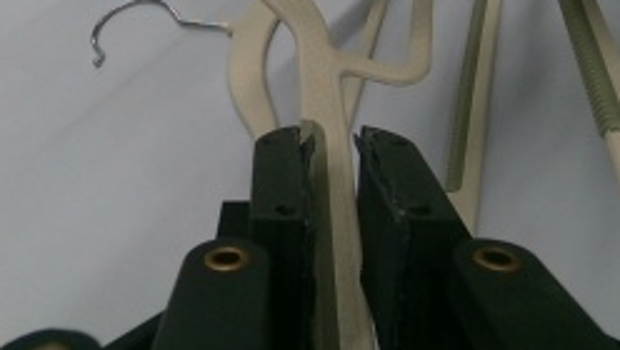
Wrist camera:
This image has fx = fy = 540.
depth excess of point column 56, row 53 over point column 86, row 203 ... 53mm
point column 198, row 31 z-depth ... 278mm
extra depth of point column 488, row 16 over point column 283, row 206 ... 177mm
point column 16, row 51/point column 453, row 288 closer to camera ... point column 453, row 288
